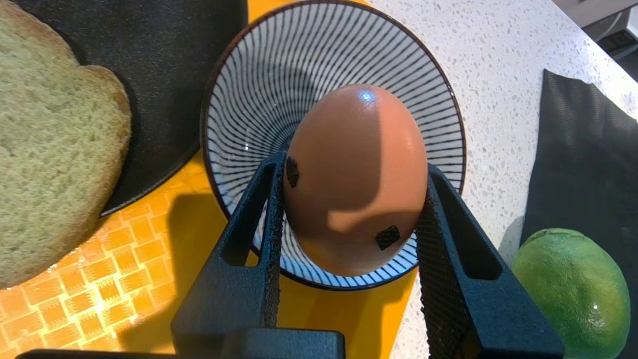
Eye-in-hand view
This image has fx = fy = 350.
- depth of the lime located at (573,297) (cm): 20.2
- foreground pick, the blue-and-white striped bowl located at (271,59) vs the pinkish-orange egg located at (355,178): pinkish-orange egg
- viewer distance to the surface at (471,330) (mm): 67
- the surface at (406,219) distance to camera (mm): 95
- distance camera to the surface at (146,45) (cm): 15.5
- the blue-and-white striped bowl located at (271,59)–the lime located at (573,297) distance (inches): 8.4
